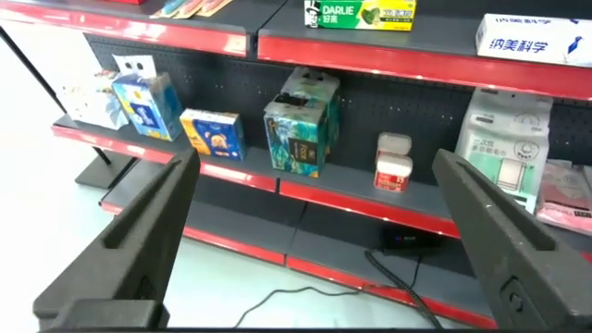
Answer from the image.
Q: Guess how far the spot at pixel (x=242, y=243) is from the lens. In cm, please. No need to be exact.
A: ~105 cm
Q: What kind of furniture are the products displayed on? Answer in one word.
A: Shelves
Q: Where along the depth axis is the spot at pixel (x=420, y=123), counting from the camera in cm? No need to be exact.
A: ~85 cm
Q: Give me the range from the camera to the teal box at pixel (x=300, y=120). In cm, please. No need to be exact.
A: ~69 cm
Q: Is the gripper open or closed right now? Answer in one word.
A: Open
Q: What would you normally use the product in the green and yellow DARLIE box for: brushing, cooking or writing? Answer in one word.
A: Brushing
